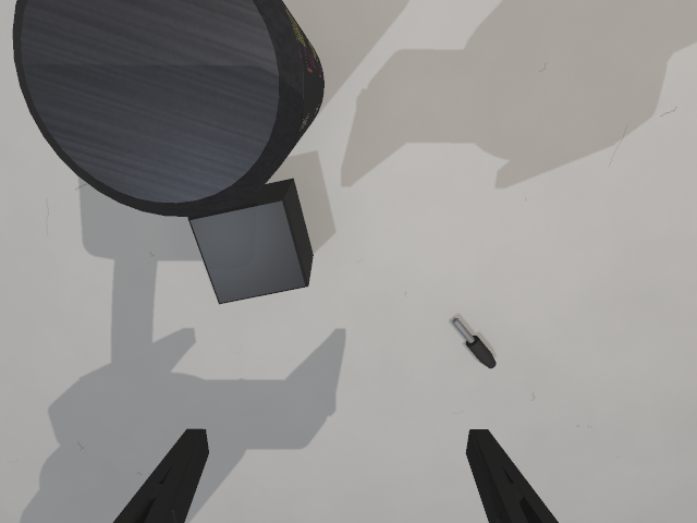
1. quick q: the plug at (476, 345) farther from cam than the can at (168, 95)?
Yes
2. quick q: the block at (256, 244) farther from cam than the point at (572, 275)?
No
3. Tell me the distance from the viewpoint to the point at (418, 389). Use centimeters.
26.9cm
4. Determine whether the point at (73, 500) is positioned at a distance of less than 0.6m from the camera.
Yes
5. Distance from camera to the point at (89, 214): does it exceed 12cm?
Yes
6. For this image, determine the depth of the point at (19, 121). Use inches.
8.1in
